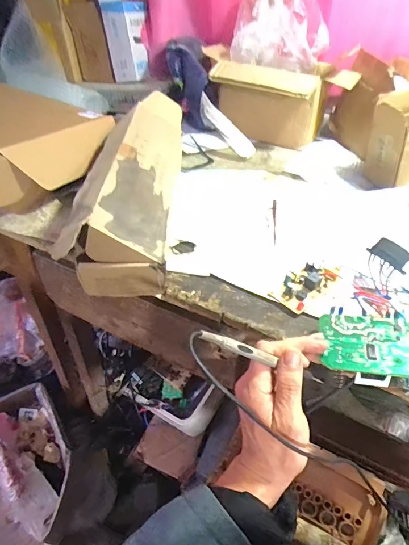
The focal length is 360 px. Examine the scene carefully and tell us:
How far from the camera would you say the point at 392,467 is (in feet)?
1.46

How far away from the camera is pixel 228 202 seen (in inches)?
24.18

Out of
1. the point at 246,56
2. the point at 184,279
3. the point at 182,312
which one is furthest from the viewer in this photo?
the point at 246,56

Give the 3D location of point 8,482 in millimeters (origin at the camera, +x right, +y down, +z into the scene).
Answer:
(-479, 514, 873)

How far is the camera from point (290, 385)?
12.20 inches

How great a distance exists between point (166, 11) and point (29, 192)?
0.59 meters

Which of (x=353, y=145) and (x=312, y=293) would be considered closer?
(x=312, y=293)

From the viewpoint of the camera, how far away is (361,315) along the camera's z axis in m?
0.40

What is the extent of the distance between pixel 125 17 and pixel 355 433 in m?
0.93

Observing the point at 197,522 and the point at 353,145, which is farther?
the point at 353,145

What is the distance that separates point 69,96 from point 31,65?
0.15 meters

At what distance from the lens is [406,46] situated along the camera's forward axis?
74.0 centimetres

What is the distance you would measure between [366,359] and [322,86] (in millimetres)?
568

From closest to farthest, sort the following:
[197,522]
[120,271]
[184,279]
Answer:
[197,522] → [120,271] → [184,279]

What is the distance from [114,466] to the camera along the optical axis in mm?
1002

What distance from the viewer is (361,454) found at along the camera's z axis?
45.3 cm

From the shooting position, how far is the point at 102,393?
3.233 feet

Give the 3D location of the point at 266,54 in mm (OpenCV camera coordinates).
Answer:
(123, -437, 715)

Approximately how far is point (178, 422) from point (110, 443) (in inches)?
13.71

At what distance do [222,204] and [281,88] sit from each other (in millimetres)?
268

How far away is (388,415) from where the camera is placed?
493 mm

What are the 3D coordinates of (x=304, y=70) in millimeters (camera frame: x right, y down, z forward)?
(205, -416, 736)

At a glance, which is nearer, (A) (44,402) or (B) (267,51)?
(B) (267,51)
